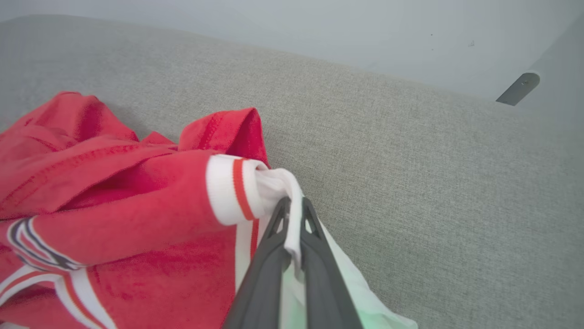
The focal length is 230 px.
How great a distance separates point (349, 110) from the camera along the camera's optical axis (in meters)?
0.229

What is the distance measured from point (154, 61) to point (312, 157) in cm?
23.0

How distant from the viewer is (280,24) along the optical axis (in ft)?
1.399

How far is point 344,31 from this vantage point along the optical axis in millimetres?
396

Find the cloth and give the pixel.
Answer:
(278, 187)

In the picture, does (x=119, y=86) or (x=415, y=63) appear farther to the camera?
(x=415, y=63)

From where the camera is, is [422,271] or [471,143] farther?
[471,143]

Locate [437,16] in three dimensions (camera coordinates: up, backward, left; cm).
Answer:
(22.0, -32.8, -22.0)

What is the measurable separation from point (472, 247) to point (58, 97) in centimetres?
34.7

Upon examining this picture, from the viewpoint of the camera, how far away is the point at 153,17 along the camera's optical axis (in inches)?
19.49

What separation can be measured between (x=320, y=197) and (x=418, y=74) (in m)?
0.374

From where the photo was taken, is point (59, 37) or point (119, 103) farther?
point (59, 37)

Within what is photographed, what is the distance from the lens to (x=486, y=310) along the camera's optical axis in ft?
0.477

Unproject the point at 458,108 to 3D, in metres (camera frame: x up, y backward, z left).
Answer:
(0.059, -0.236, -0.178)

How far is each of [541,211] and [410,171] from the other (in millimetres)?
114

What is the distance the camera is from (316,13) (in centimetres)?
38.6

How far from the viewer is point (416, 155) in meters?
0.202

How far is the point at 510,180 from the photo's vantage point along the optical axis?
0.192 m
